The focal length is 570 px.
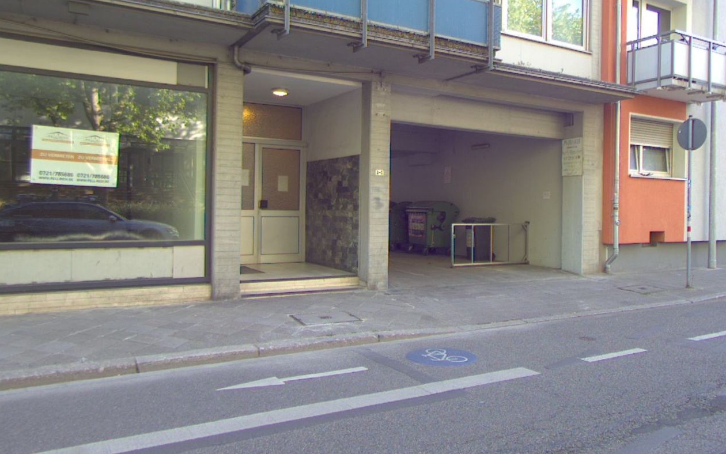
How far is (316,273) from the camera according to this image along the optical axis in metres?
11.6

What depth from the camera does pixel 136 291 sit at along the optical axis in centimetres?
777

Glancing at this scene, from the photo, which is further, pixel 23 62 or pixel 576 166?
pixel 576 166

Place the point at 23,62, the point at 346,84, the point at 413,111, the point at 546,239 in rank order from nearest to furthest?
1. the point at 23,62
2. the point at 346,84
3. the point at 413,111
4. the point at 546,239

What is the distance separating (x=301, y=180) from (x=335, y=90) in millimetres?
2097

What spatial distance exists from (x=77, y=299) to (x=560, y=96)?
31.3ft

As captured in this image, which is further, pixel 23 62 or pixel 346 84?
pixel 346 84

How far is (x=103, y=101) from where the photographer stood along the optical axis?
9.36 m

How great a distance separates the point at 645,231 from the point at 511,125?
443cm

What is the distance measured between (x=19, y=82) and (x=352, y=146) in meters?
5.02

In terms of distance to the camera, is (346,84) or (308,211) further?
(308,211)

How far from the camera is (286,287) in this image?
907 centimetres

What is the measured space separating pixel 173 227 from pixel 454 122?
5549 mm

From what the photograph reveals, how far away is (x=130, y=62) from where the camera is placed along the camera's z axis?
7580 mm

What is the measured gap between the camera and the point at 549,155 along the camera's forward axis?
12.9 m

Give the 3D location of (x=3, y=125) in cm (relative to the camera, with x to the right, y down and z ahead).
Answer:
(-1029, -279, 1620)

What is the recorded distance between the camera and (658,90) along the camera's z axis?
12.6 meters

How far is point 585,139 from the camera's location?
12.1m

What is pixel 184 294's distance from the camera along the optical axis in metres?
8.10

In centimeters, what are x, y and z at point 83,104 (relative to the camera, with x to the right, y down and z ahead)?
(-476, -201, 964)

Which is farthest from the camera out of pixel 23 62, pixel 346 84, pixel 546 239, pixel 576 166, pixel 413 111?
pixel 546 239

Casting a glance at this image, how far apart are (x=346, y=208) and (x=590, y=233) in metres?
5.74

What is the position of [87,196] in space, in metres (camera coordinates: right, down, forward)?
(-9.68, -1.04, 20.00)
